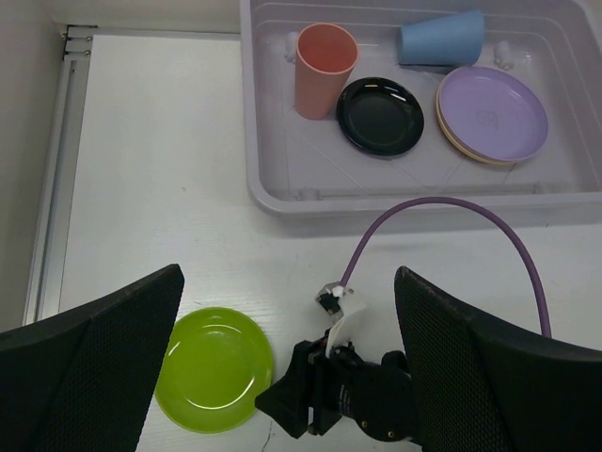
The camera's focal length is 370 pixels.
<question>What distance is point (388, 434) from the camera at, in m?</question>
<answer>Roughly 0.335 m from the viewpoint.</answer>
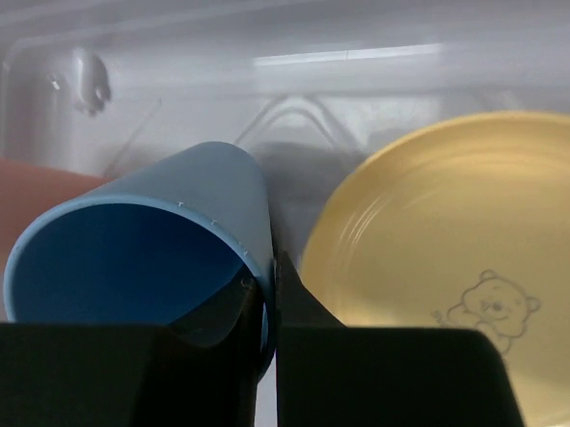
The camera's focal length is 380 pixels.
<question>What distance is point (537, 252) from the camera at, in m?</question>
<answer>Roughly 0.186 m from the viewpoint.</answer>
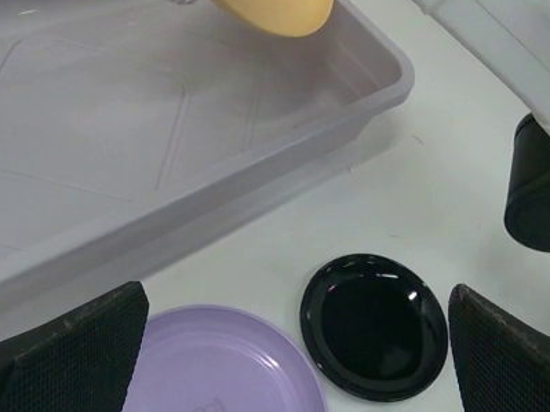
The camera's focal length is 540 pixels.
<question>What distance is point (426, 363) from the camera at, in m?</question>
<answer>Roughly 0.496 m from the viewpoint.</answer>
